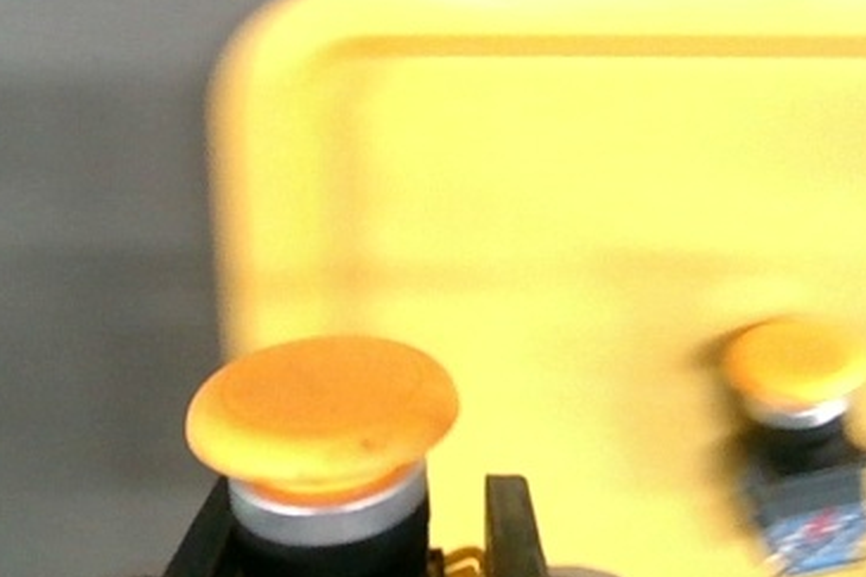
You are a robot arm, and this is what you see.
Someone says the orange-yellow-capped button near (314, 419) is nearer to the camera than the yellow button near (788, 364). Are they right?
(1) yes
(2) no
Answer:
1
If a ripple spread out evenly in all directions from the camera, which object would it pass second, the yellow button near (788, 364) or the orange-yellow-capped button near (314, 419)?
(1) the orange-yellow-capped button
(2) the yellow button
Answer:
2
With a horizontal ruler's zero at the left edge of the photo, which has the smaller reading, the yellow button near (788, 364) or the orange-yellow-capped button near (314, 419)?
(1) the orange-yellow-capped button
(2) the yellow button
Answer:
1
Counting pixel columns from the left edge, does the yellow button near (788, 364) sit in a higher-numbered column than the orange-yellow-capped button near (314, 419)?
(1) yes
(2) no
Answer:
1
